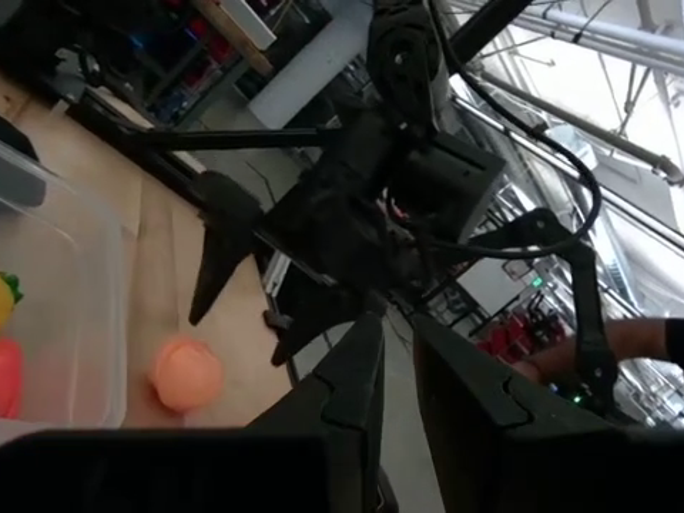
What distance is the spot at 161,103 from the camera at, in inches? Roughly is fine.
Roughly 131 inches from the viewpoint.
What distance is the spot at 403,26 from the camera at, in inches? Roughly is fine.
Roughly 13 inches from the viewpoint.
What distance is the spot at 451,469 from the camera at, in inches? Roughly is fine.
Roughly 3 inches from the viewpoint.
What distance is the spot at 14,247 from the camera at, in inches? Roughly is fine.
Roughly 12 inches from the viewpoint.
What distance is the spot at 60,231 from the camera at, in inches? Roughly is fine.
Roughly 12 inches from the viewpoint.
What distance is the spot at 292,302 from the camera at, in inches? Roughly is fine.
Roughly 32 inches from the viewpoint.
